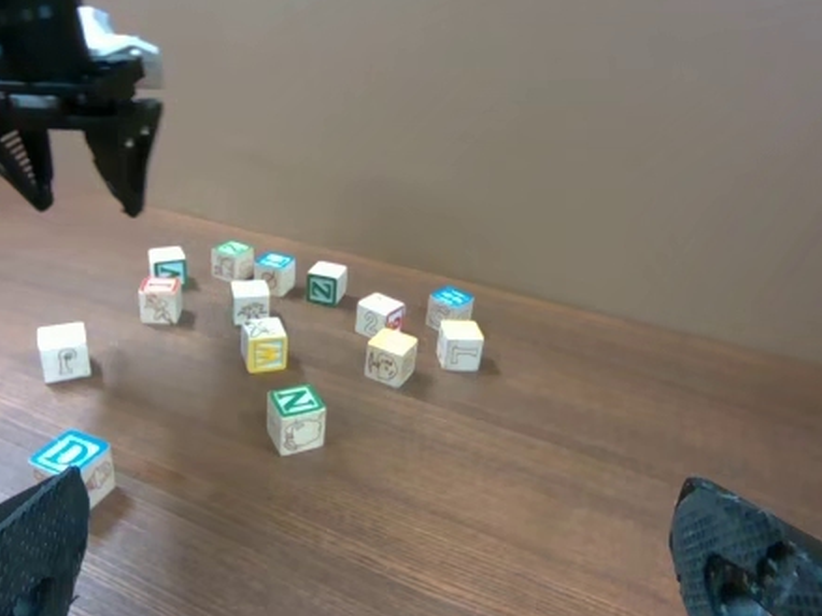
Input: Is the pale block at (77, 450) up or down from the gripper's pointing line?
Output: In the gripper's frame, the vertical direction toward the pale block at (77, 450) is down.
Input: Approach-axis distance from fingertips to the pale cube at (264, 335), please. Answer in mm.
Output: The approach-axis offset between the TCP and the pale cube at (264, 335) is 323 mm.
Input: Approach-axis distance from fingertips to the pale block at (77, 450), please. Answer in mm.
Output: The approach-axis offset between the TCP and the pale block at (77, 450) is 183 mm.
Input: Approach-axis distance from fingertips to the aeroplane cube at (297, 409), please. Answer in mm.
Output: The approach-axis offset between the TCP and the aeroplane cube at (297, 409) is 235 mm.
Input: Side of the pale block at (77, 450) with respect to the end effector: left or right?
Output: The pale block at (77, 450) lies to the gripper's left.
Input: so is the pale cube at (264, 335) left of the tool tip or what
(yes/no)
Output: yes
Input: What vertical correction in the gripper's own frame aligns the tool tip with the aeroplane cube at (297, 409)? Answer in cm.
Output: In the gripper frame, the vertical correction needed to align with the aeroplane cube at (297, 409) is 15.4 cm down.
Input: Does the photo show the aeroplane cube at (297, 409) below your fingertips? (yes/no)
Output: No.
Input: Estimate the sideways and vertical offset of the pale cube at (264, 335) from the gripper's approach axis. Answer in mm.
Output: To line the gripper up with the pale cube at (264, 335) in its own frame, it should move 89 mm to the left and 151 mm down.
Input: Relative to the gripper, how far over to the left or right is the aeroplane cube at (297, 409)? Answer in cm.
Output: The arm's lateral step to align the jaws with the aeroplane cube at (297, 409) is 5.3 cm to the left.
